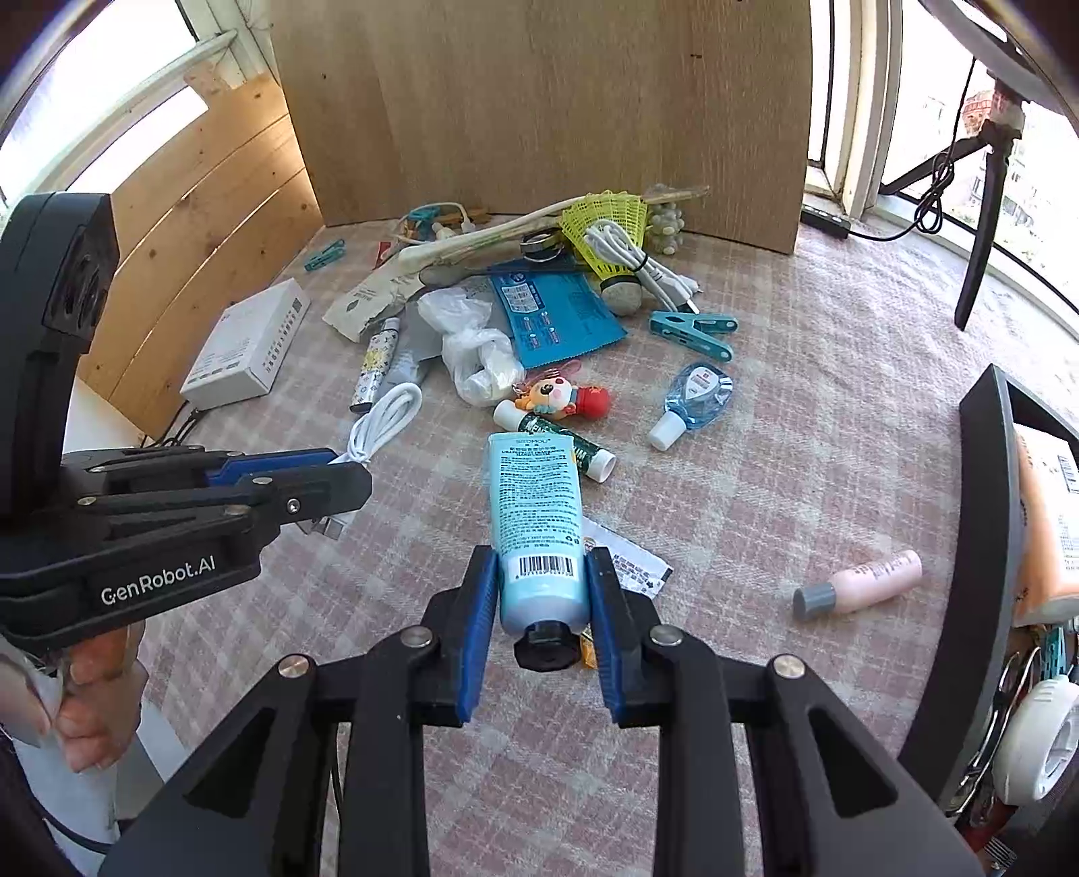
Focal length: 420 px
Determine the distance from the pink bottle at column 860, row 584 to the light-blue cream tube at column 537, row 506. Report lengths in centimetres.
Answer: 15.0 centimetres.
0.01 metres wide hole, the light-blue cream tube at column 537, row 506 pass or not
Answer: No.
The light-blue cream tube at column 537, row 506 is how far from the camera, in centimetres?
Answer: 12.6 centimetres.
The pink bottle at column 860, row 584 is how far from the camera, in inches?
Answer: 5.4 inches.
